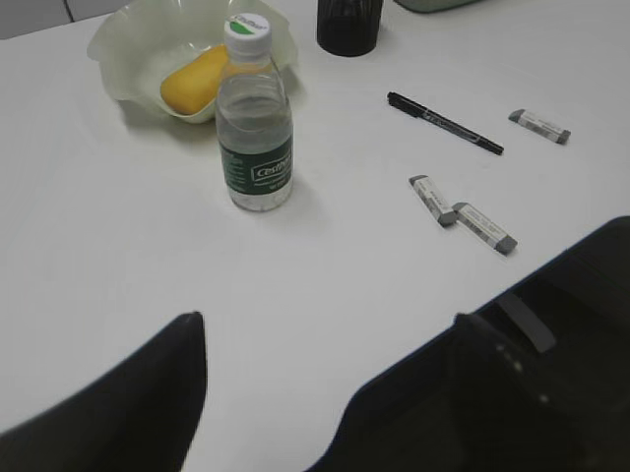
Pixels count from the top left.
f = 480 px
**Could you work out how far sideways the hand needs to shift to line up with the bottle?
[1] 49 millimetres right [2] 49 millimetres left**
2

**I want to know how far the bottle is from the camera.
[1] 1547 millimetres [2] 361 millimetres [3] 747 millimetres [4] 3204 millimetres**
2

